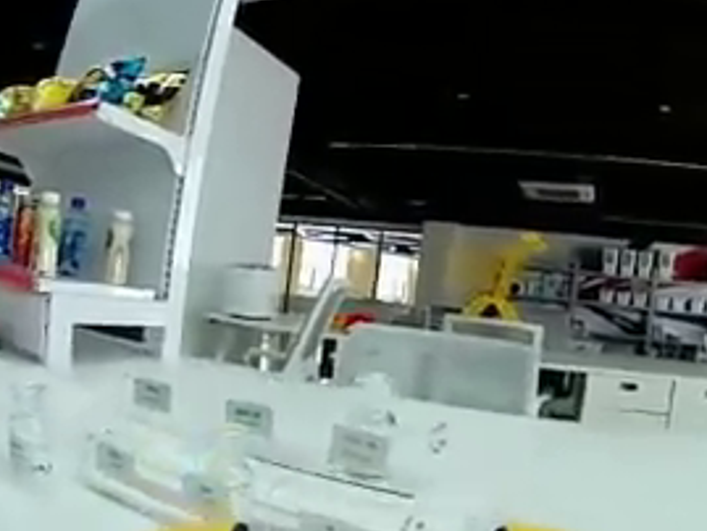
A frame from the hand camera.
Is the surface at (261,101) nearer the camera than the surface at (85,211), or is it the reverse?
the surface at (85,211)
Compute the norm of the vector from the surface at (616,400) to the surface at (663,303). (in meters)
3.85 metres
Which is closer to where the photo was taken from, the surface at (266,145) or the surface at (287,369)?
the surface at (287,369)
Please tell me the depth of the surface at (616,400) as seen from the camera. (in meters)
2.17 metres
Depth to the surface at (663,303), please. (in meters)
5.32 metres
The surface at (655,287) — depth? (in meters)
5.37 metres
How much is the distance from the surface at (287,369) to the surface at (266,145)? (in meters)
2.35 metres
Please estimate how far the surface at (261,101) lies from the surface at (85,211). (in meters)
2.50 metres
